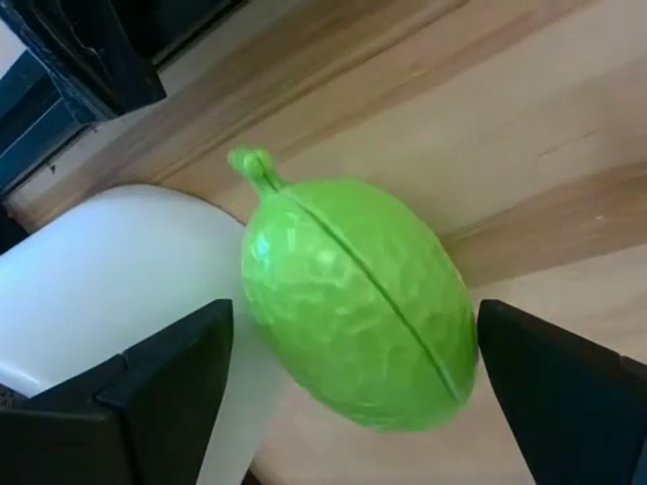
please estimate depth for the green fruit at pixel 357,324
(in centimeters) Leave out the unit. 8.9
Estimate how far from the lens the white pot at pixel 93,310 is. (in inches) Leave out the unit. 3.9
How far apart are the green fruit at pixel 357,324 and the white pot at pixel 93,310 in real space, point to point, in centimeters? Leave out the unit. 6.1
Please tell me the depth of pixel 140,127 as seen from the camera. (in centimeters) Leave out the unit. 12.9
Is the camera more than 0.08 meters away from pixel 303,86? Yes.
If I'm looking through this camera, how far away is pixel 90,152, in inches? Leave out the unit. 5.5
